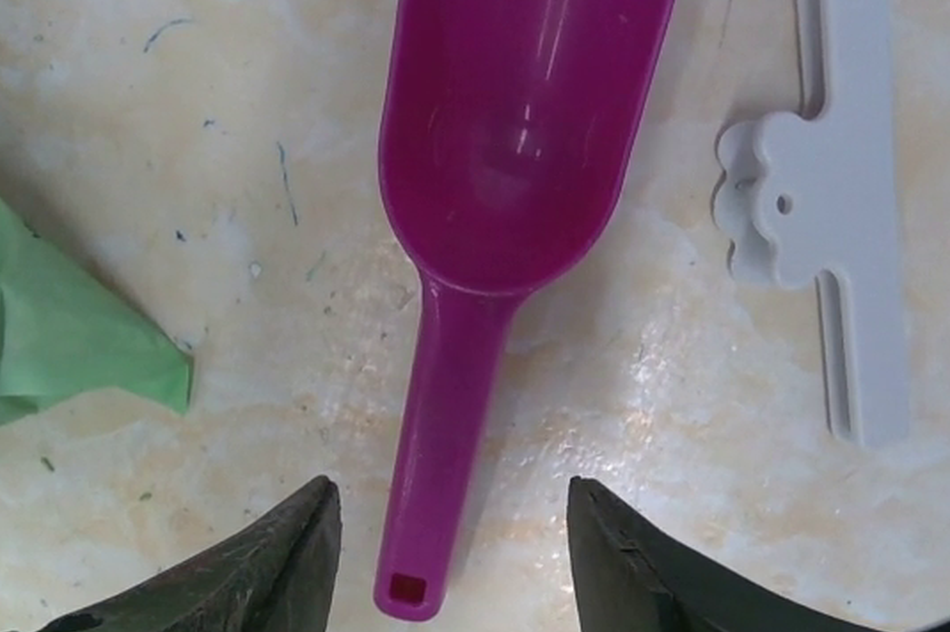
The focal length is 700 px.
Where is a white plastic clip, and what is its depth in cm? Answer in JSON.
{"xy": [821, 197], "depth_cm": 18.2}
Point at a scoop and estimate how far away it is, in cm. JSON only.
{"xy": [501, 162], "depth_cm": 18.0}
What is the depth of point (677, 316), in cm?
20.7
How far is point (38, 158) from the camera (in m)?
0.216
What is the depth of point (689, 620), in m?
0.076
